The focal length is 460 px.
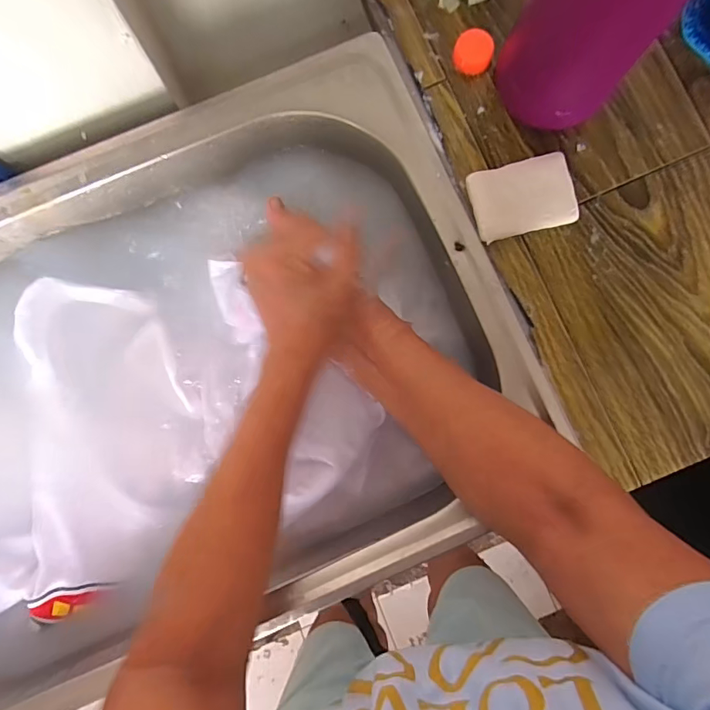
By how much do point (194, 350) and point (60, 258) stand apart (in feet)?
0.474

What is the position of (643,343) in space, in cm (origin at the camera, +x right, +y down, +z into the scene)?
(22.6, -0.9, 36.2)

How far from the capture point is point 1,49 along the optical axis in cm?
30.8

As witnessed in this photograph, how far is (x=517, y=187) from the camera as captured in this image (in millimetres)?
361

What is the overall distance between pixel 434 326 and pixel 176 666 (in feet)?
1.003

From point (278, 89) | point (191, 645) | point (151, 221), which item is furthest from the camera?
point (151, 221)

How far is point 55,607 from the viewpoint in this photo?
386 millimetres

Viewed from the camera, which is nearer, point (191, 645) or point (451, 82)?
point (191, 645)

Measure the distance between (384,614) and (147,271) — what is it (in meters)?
1.033

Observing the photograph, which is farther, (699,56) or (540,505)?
(699,56)

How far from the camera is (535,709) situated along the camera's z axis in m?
0.192

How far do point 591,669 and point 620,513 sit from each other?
80 mm

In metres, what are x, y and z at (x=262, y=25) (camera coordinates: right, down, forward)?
(-0.092, -0.326, 0.456)

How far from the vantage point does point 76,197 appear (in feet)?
1.251

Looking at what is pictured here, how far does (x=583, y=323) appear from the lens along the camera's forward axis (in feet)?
1.188

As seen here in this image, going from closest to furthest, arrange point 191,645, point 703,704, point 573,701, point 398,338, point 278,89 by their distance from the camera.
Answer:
point 703,704, point 573,701, point 191,645, point 398,338, point 278,89

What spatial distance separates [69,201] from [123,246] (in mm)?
53

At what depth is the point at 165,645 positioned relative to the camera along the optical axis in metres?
0.261

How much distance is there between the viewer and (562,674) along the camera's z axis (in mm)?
216

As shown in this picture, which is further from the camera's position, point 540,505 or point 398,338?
point 398,338

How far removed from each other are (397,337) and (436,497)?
0.147 meters

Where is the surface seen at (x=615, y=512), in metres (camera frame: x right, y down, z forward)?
(0.146, 0.089, 0.259)

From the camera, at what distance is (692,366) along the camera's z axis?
0.361 m
